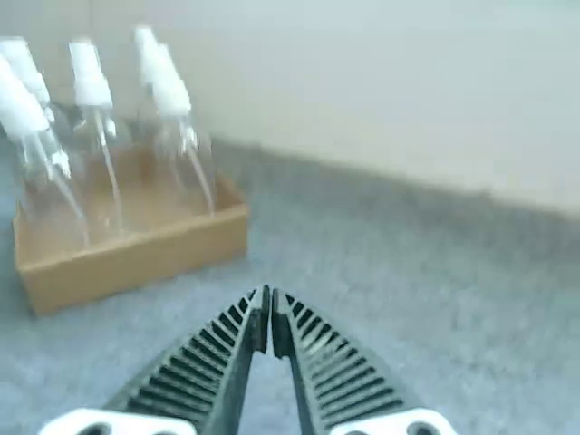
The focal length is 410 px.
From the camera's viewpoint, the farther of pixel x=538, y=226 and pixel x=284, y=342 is pixel x=538, y=226.
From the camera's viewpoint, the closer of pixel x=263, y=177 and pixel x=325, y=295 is pixel x=325, y=295.
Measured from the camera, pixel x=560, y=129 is 36.9 cm away.
